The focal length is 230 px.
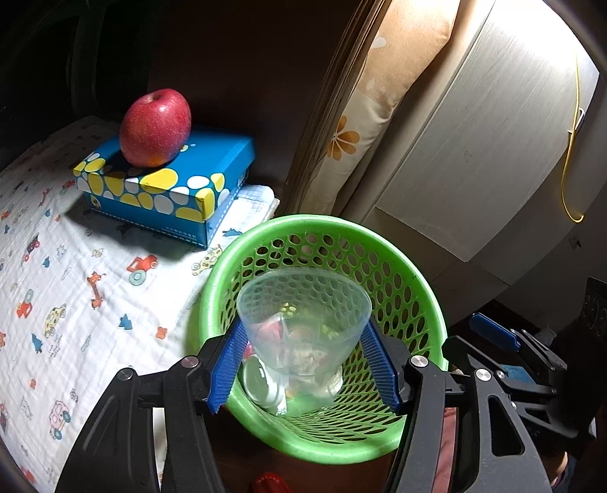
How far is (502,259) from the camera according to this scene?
0.587 meters

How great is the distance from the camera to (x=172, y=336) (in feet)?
0.625

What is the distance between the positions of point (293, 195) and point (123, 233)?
28.0cm

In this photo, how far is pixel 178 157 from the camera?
0.743ft

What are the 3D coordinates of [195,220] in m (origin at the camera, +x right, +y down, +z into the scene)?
(-0.108, -0.038, 0.215)

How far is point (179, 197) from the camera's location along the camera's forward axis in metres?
0.197

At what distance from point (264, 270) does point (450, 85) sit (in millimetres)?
522

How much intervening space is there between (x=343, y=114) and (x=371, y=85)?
0.111 meters

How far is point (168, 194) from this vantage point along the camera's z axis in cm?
19.5

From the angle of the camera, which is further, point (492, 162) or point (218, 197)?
point (492, 162)

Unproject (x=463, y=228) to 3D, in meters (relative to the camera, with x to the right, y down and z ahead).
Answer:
(0.445, -0.083, 0.534)

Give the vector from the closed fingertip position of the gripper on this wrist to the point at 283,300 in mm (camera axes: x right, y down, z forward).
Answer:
(-12, -8, 16)

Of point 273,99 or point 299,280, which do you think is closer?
point 299,280

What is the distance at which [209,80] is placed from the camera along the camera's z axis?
0.791 feet

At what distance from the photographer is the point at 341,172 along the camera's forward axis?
636 mm

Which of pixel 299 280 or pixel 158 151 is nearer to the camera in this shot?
pixel 299 280

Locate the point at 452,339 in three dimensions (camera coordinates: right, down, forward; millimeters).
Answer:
(99, 54, 126)

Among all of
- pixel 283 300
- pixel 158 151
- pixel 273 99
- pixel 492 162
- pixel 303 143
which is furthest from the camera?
pixel 492 162

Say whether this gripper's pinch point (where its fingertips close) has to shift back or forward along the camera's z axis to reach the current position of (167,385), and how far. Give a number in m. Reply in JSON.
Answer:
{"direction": "back", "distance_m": 0.072}

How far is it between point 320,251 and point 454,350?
0.223 meters

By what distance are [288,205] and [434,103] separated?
0.397 metres

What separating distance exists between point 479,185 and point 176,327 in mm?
655

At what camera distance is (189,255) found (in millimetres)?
254

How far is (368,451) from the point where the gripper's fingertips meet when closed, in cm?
13.2

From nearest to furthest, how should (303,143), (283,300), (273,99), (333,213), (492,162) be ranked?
(283,300) → (273,99) → (303,143) → (492,162) → (333,213)

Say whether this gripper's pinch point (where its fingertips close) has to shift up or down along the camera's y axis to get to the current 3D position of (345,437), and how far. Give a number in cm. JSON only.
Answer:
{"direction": "down", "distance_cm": 13.5}

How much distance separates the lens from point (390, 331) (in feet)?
1.029
